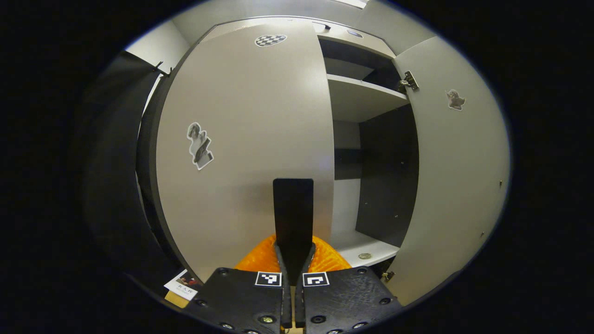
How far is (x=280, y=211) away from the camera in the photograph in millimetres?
113

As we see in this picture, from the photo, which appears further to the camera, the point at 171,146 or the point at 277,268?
the point at 171,146

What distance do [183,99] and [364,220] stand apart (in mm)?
577

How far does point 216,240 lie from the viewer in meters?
0.155

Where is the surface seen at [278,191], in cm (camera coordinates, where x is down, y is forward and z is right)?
(1.9, 11.3, -1.3)

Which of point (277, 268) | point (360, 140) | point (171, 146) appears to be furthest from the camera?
point (360, 140)

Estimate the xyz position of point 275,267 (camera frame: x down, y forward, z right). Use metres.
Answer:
(0.075, 0.080, -0.013)

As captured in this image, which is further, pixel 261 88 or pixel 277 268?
pixel 261 88

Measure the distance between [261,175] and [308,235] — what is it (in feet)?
0.294

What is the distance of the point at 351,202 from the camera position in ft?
1.571

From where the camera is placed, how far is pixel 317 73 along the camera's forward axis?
0.568ft

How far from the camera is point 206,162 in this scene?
0.499 feet

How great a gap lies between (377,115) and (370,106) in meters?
0.072

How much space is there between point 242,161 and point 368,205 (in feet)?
1.367

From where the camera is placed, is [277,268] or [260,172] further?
[260,172]

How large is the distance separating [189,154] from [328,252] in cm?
18.9

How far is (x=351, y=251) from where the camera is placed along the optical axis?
1.104 feet

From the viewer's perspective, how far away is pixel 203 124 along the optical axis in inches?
5.89

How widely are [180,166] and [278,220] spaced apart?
143 mm

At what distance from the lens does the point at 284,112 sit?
0.546 ft

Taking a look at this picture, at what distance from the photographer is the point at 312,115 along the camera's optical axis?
0.565ft

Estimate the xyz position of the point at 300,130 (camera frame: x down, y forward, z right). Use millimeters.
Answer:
(-53, 170, 6)

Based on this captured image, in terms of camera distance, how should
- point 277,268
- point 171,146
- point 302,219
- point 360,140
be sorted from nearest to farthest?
point 277,268, point 302,219, point 171,146, point 360,140
